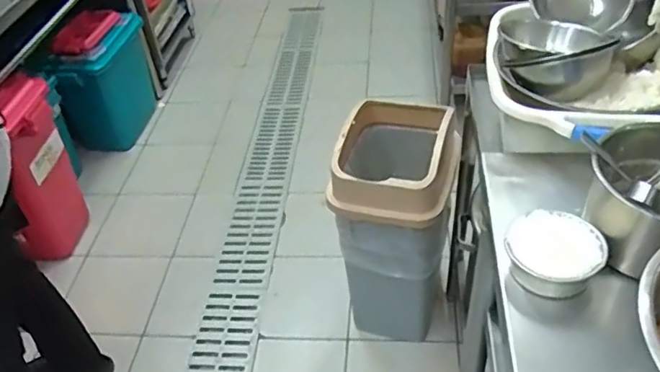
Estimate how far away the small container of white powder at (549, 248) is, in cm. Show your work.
Endpoints: (504, 248), (608, 248)
Physical size ~ 12.9 cm
Size in the image = 608 - 504 = 104 px
Focal length ~ 580 px
Depth = focal length * physical size / size in the image = 580 * 12.9 / 104 = 71.9 cm
